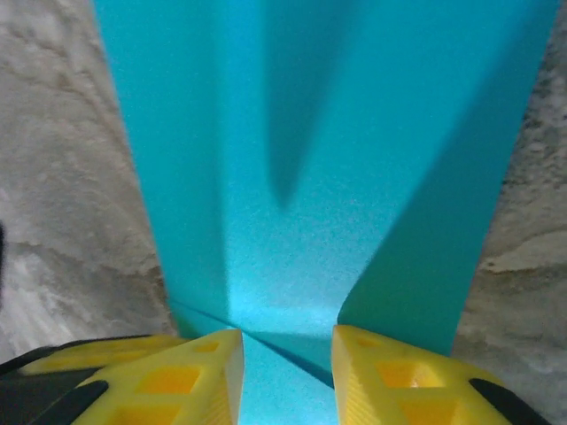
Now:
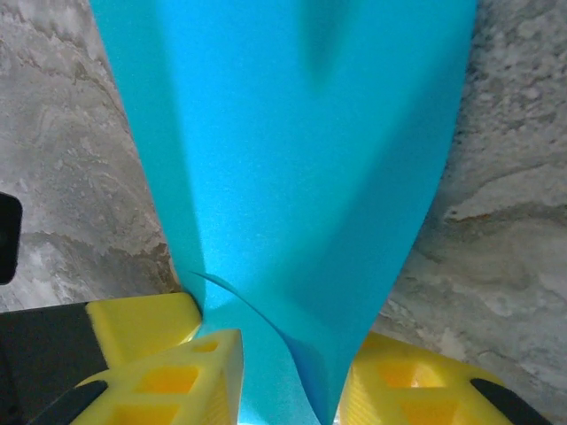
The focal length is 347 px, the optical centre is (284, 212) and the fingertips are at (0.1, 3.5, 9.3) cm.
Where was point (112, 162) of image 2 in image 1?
[102, 180]
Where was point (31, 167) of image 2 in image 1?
[12, 177]
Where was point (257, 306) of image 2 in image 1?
[265, 339]
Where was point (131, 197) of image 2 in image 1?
[123, 217]
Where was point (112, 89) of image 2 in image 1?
[99, 104]
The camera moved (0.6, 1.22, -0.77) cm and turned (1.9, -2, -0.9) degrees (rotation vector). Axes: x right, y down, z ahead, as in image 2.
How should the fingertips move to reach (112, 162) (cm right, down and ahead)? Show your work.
In image 1: (102, 180)
Lens distortion: small
Corrected for the turn = (102, 180) rotated by (-1.9, 2, 0.9) degrees = (118, 189)
Shift in y = 189 - 162 = 27 px
Pixels from centre = 189 - 212 = -23 px
Depth = (focal length · move down - pixels from centre · move ahead) / shift = (347 · 1.22 - (-23) · (-0.77)) / 27 = (423.34 - 17.71) / 27 = 405.63 / 27 = 15.0 cm
Right of the camera = (x - centre x) · depth / focal length = (112 - 284) · 15.0 / 347 = -7.4 cm
Down from the camera = (y - centre y) · depth / focal length = (162 - 212) · 15.0 / 347 = -2.2 cm
From the fingertips = (right, down, depth) - fingertips = (-7.4, -2.2, 15.0) - (0.1, 3.5, 9.3) = (-7.5, -5.7, 5.7) cm
Between the fingers? no
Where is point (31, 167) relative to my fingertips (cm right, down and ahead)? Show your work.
In image 1: (12, 177)
Lens distortion: small
Corrected for the turn = (12, 177) rotated by (-1.9, 2, 0.9) degrees = (32, 185)
Shift in y = 185 - 167 = 18 px
Pixels from centre = 185 - 212 = -27 px
Depth = (focal length · move down - pixels from centre · move ahead) / shift = (347 · 1.22 - (-27) · (-0.77)) / 18 = (423.34 - 20.79) / 18 = 402.55 / 18 = 22.4 cm
Right of the camera ≈ -16.6 cm
Down from the camera ≈ -2.9 cm
From the fingertips = (right, down, depth) - fingertips = (-16.6, -2.9, 22.4) - (0.1, 3.5, 9.3) = (-16.7, -6.4, 13.1) cm
Between the fingers? no
